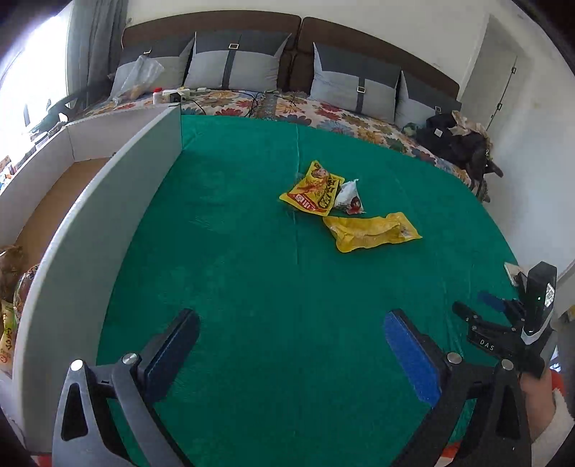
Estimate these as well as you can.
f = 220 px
> Relative to pixel (x=246, y=341), how far back does pixel (x=336, y=227) sit?
A: 9.1 cm
B: 6.1 cm
A: 9.1 cm
> what depth is pixel (x=320, y=249) at
A: 13.7 cm
B: 27.9 cm
B: 27.9 cm
> Taking depth into account, what's the distance between pixel (x=116, y=269) and pixel (x=320, y=249)?
A: 25.3 cm
B: 101.8 cm
C: 50.7 cm
A: 25.3 cm
> Give me the depth of pixel (x=252, y=247).
A: 17.2 cm
B: 40.1 cm
C: 26.2 cm
C: 26.2 cm
> Assess if pixel (x=318, y=255) is at a larger distance from the camera than pixel (x=349, y=194).
A: Yes
B: No
B: No
> distance from camera to pixel (x=116, y=269)?
A: 39.2 cm
B: 77.8 cm
C: 19.7 cm
C: 19.7 cm
> Estimate, in the real 3D scene, the distance from pixel (x=336, y=227) to pixel (x=318, y=255).
A: 3.0 cm
B: 4.6 cm
B: 4.6 cm
> how far is pixel (x=246, y=341) from pixel (x=252, y=247) in real life
A: 20.5 cm
B: 6.2 cm
C: 3.4 cm
D: 11.2 cm
D: 11.2 cm
